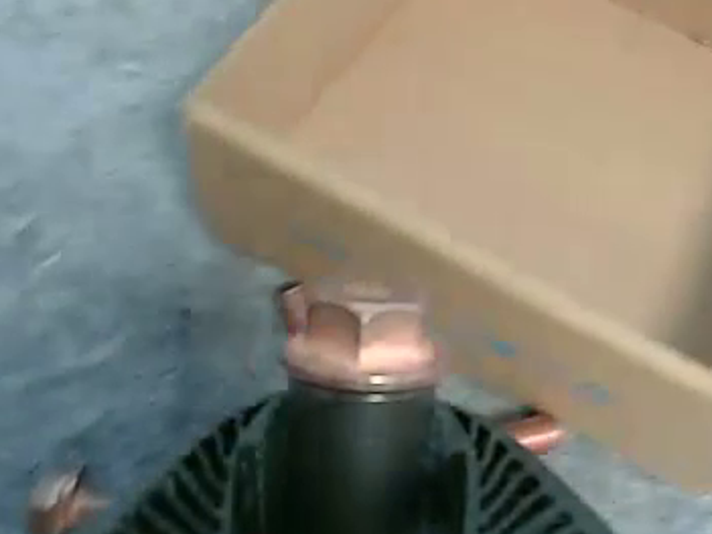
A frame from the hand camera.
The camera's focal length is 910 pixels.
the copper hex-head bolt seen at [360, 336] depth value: 11.0 cm
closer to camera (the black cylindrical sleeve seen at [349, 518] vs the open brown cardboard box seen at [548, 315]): The black cylindrical sleeve
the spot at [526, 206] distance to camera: 26.7 cm
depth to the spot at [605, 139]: 28.0 cm
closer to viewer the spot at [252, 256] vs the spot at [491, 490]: The spot at [491, 490]
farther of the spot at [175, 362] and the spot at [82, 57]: The spot at [82, 57]
